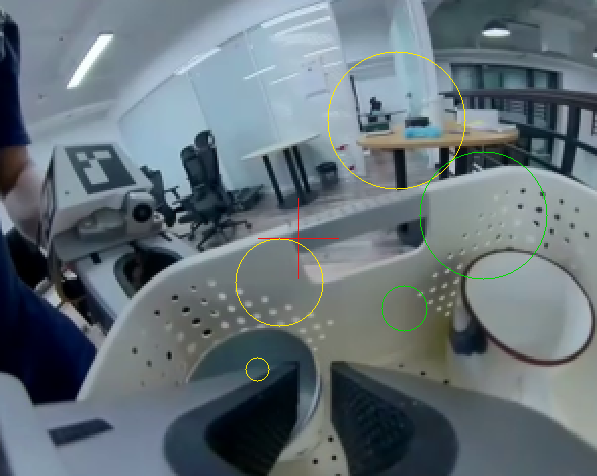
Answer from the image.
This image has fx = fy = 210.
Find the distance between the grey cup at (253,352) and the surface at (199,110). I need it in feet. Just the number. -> 12.2
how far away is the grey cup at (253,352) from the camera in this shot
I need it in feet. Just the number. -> 0.4
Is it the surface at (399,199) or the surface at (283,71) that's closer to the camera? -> surface at (399,199)
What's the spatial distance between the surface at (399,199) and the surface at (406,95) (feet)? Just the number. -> 12.8
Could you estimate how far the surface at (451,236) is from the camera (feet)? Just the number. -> 0.4
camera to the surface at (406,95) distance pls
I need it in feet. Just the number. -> 9.3
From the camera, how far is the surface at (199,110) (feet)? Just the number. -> 9.4
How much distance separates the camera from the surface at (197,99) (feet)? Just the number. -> 9.2
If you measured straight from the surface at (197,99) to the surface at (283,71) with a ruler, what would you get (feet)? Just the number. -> 4.4
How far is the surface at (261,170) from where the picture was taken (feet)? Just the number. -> 10.3
